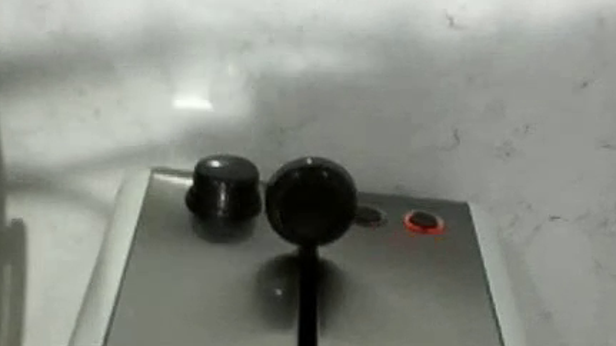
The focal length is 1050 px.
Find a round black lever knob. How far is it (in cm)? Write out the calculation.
Location: (313, 202)
Edges: (266, 202), (358, 202)
Size in the image = 358 - 266 = 92 px
Real size: about 3.1 cm
Depth = focal length * real size / size in the image = 1050 * 3.1 / 92 = 35.4 cm
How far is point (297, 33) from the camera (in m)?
0.42
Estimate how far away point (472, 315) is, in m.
0.36
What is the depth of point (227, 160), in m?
0.40
